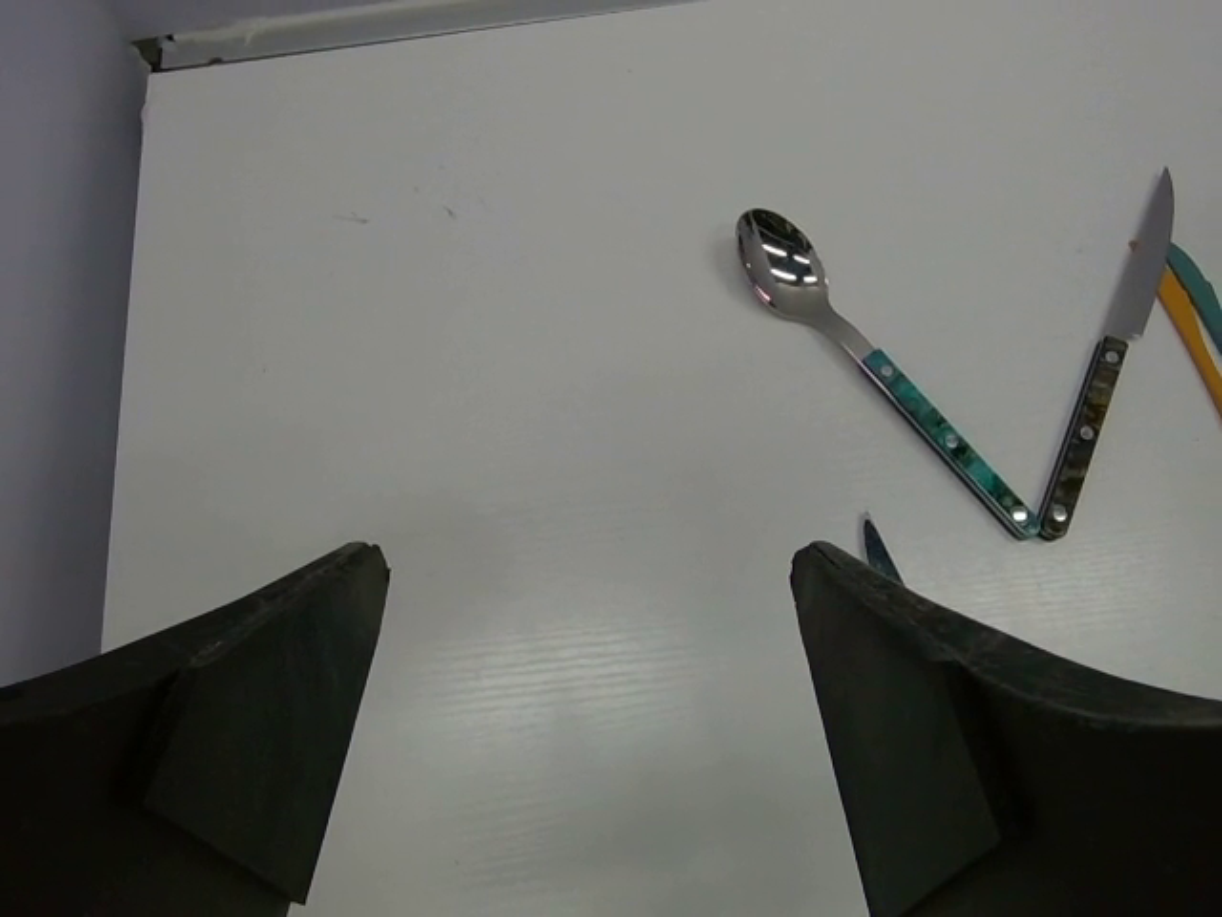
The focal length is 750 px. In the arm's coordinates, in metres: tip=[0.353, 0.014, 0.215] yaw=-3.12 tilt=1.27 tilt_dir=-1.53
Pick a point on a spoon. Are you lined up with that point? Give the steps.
Spoon: pixel (783, 258)
Going straight down, the gripper lands at: (626, 673)
Gap right in the picture ≈ 0.083 m
Gap up in the picture ≈ 0.201 m
Picture right, in the arm's axes = (cos(yaw), sin(yaw)) = (cos(-3.12), sin(-3.12)) = (-1.000, -0.022)
Picture up, in the arm's axes = (-sin(yaw), cos(yaw)) = (0.022, -1.000)
Move = gap right * picture right + gap up * picture up = 0.083 * (-1.000, -0.022) + 0.201 * (0.022, -1.000) = (-0.079, -0.203) m
New position = tip + move = (0.353, 0.014) + (-0.079, -0.203) = (0.274, -0.189) m
Distance to move = sqrt((-0.079)^2 + (-0.203)^2) = 0.218 m
Lined up (within 0.02 m)? 0.218 >= 0.02, so no
